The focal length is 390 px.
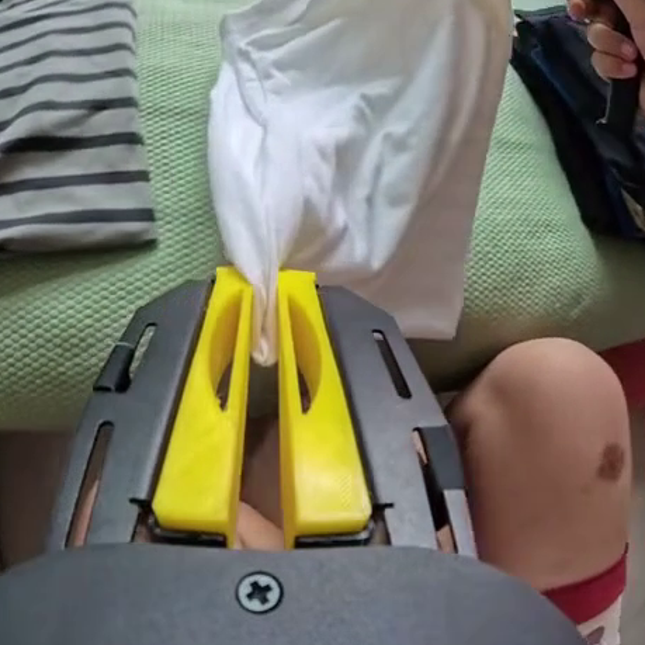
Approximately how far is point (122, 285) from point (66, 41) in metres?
0.25

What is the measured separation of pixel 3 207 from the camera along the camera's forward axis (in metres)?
0.23

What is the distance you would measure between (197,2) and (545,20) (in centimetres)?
47.6

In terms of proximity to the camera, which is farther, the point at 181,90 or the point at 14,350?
the point at 181,90

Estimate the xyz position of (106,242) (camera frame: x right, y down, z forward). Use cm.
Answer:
(-15.9, -5.9, 26.0)

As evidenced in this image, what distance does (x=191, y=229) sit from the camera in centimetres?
29.2

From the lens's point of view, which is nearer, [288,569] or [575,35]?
[288,569]

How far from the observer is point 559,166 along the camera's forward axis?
467 millimetres

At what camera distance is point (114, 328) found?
0.26 metres

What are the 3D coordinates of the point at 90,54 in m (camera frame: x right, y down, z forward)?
(-0.207, -0.246, 0.268)

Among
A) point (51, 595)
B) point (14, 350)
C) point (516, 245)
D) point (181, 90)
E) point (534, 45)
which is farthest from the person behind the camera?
point (534, 45)

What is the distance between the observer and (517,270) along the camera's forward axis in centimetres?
38.1

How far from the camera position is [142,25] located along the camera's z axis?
12.84 inches

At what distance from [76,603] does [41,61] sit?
404mm

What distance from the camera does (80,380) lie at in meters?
0.26

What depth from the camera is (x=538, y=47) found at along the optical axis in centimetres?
44.2

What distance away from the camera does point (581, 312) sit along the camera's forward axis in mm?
427

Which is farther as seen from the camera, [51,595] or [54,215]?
[54,215]

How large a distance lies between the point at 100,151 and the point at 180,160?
6.8 cm

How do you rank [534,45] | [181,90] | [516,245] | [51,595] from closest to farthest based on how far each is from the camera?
[51,595], [181,90], [516,245], [534,45]

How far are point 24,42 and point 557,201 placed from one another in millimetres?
614

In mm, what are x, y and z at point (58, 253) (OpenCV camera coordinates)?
(-199, -51, 253)

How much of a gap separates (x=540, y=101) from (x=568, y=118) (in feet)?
0.22
